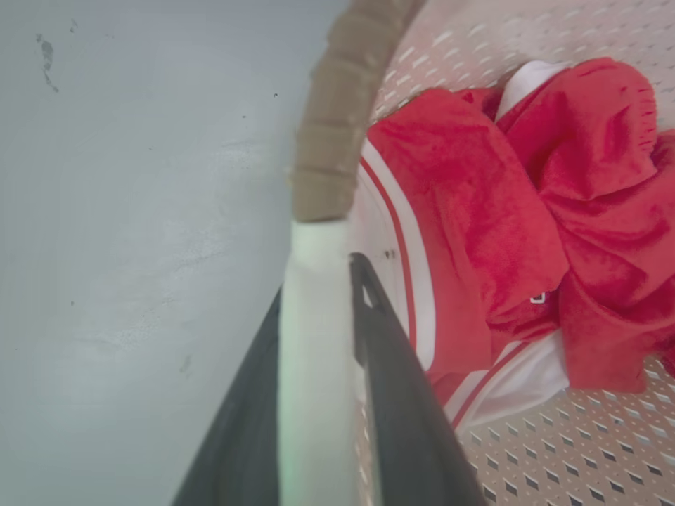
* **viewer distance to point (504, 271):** 7.2 inches
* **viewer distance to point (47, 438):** 12.0 inches
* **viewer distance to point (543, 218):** 6.8 inches
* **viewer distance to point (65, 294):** 11.0 inches
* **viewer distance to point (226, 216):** 10.8 inches
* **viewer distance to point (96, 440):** 12.2 inches
